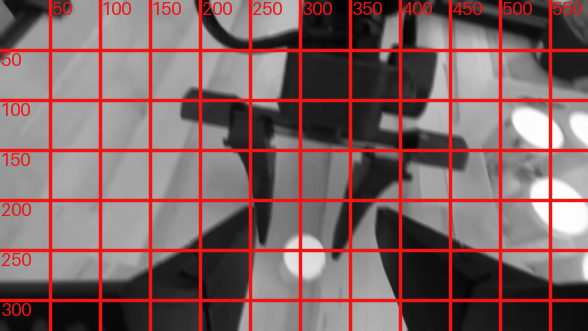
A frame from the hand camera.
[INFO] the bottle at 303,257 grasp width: 0.027 meters
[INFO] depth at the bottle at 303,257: 0.183 meters
